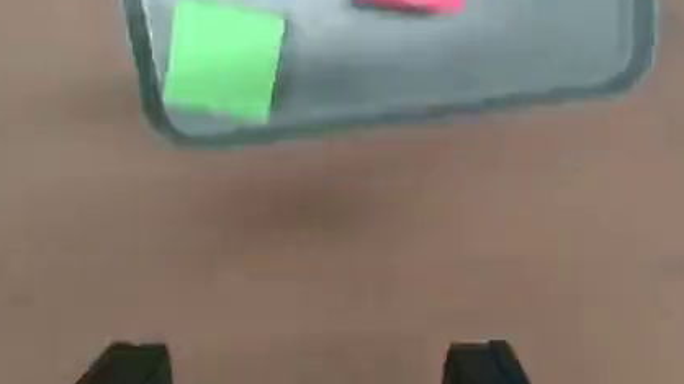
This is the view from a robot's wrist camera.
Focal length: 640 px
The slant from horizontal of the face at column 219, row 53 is 1°.
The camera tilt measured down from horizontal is 73°.
